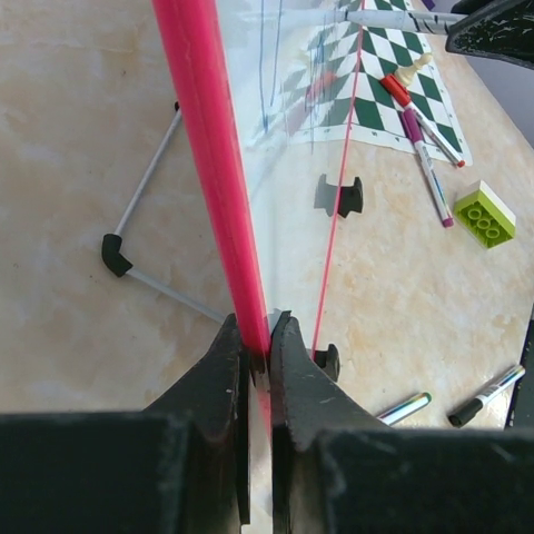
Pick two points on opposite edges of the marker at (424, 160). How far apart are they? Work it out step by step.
Actual span ~ 14.1 cm
Opposite edges: (404, 110), (450, 226)
Span in pixels = sqrt((450 - 404)**2 + (226 - 110)**2) = 125 px
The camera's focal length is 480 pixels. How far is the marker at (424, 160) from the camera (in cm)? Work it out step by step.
Distance from the camera = focal length * actual span / span in pixels = 480 * 14.1 / 125 = 54.1 cm
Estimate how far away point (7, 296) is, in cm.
24.3
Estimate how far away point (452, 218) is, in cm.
50.9
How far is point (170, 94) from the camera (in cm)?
35.6
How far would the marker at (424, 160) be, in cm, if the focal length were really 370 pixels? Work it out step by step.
Distance from the camera = focal length * actual span / span in pixels = 370 * 14.1 / 125 = 41.7 cm
